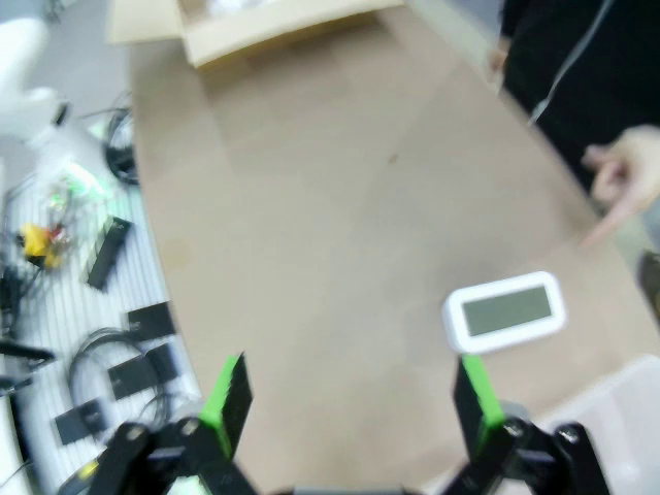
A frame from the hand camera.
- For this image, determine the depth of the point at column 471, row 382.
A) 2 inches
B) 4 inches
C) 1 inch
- B
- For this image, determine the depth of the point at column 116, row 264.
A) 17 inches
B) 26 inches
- B
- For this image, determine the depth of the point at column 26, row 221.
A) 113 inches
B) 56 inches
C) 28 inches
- C
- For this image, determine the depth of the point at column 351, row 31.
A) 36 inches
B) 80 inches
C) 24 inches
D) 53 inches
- C
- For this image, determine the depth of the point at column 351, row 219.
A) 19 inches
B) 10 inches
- A
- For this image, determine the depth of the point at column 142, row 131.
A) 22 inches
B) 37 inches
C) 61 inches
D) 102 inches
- A
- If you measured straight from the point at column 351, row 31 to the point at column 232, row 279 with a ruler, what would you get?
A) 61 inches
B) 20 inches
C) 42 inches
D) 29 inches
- B
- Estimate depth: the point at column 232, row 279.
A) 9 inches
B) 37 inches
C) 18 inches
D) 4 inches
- C
